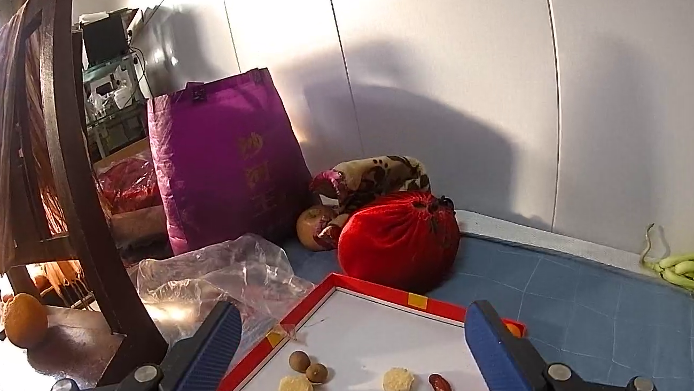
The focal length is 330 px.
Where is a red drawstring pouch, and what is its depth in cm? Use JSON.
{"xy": [402, 239], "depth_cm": 42.0}
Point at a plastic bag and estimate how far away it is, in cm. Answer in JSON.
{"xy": [248, 271], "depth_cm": 41.5}
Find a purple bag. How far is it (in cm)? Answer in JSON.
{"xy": [230, 167], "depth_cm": 46.8}
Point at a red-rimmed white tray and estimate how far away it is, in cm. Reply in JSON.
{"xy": [364, 329], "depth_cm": 37.8}
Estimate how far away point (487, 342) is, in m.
0.091
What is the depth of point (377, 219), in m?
0.450
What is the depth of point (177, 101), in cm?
39.8
